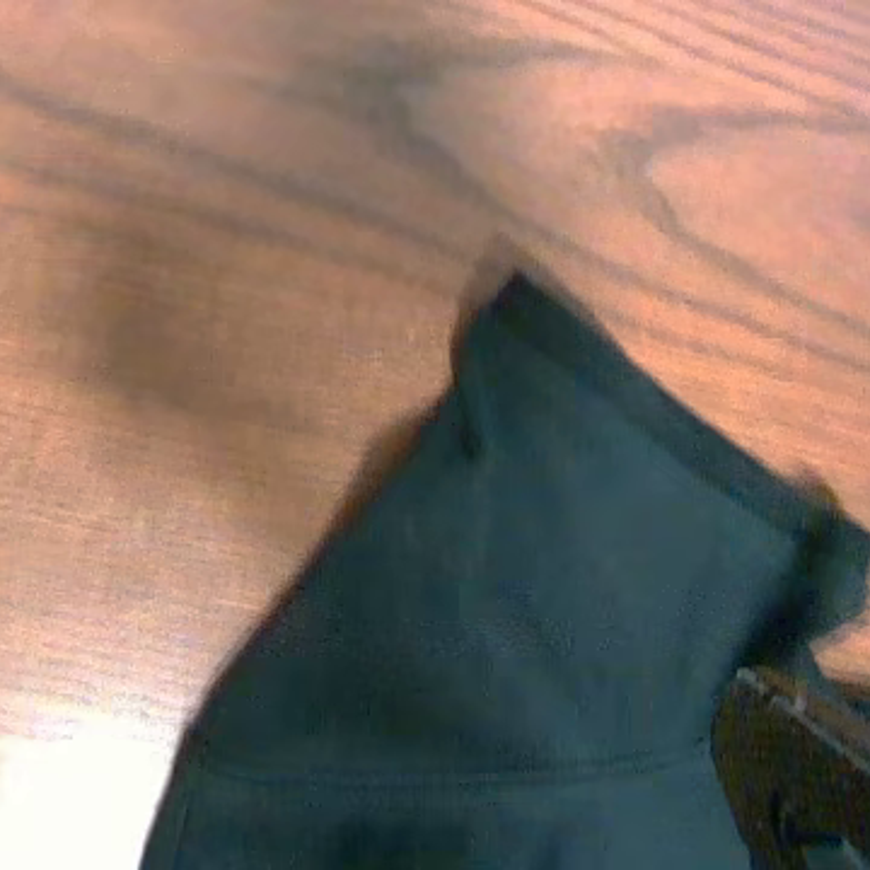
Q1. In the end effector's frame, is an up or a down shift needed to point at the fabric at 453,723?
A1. Down.

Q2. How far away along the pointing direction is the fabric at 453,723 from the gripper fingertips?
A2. 0.099 metres.

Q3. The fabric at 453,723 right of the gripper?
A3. Yes.

